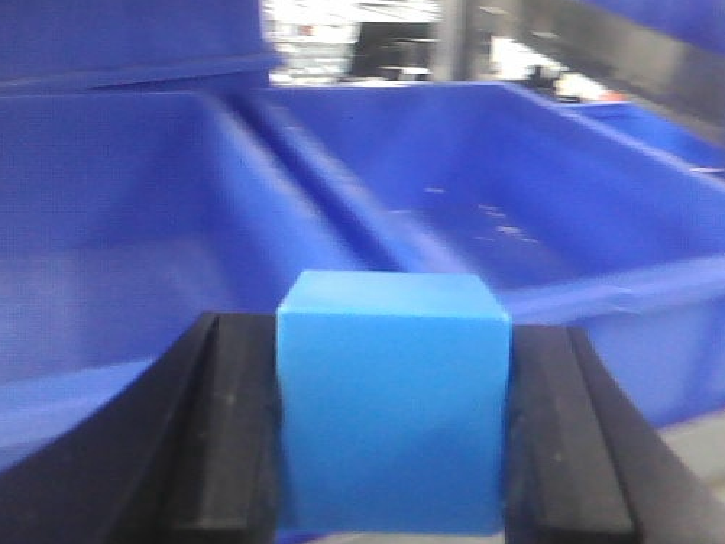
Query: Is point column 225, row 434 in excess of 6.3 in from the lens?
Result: no
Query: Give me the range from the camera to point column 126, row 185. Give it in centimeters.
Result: 69.4
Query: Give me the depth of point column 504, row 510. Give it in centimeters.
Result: 10.6
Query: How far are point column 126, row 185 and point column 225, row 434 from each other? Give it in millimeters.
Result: 647
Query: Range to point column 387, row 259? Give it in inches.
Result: 18.0
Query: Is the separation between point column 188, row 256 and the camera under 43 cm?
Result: no
